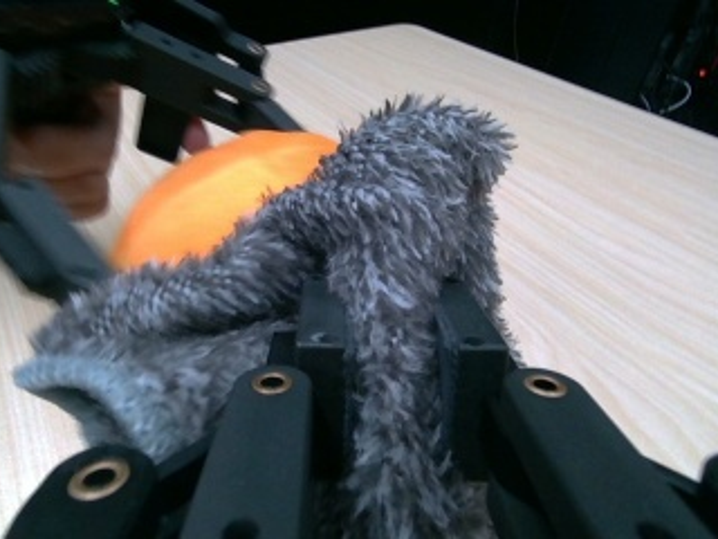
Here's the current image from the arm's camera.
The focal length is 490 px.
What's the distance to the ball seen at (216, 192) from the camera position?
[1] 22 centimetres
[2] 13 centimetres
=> [2]
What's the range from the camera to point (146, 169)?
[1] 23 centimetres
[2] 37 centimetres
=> [2]
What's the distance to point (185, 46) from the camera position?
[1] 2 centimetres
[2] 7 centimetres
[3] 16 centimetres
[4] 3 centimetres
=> [3]
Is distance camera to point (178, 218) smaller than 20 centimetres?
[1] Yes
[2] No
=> [1]
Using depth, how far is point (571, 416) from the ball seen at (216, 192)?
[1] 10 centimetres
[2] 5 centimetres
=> [1]
